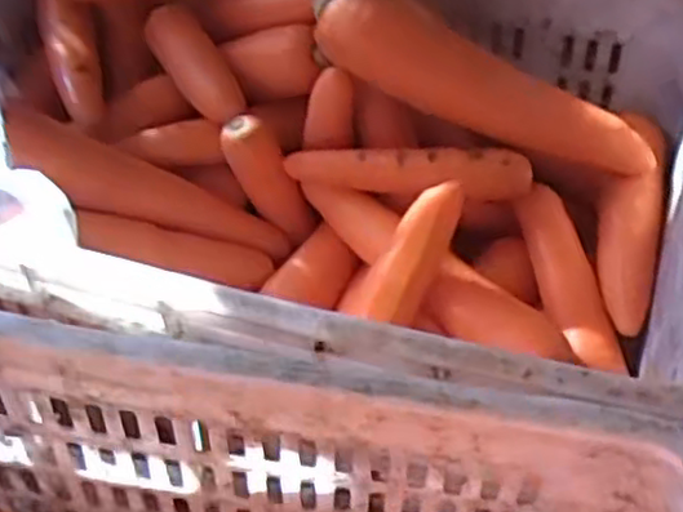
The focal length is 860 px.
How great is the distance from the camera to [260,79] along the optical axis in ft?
2.108

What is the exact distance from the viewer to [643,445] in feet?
1.081

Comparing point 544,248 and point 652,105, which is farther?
point 652,105

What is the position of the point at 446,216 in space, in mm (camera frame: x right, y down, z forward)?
(65, -25, 531)

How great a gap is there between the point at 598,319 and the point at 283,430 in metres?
0.271

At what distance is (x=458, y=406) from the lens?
1.107 feet

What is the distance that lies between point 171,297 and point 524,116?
299 mm

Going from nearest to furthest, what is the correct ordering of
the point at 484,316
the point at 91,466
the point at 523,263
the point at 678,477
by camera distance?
the point at 678,477, the point at 91,466, the point at 484,316, the point at 523,263

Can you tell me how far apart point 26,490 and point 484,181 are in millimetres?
340

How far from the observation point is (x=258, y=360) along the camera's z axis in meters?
0.353

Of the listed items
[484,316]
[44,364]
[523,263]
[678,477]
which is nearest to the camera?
[678,477]

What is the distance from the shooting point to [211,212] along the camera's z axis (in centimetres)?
59.8

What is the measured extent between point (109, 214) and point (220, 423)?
0.241 meters

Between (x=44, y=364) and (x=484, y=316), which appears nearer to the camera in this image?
(x=44, y=364)

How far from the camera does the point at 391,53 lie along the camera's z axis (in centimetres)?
57.7

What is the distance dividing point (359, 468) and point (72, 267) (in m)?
0.172

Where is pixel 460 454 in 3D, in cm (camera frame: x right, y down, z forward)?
(4.9, 8.2, 35.5)

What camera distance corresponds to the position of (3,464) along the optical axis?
0.433 meters

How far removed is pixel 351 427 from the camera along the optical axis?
0.354m

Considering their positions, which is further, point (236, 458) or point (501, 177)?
point (501, 177)

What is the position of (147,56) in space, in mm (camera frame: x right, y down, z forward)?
(-150, -155, 665)

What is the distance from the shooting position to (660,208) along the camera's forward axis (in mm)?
586

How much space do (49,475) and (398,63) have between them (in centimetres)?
33.8
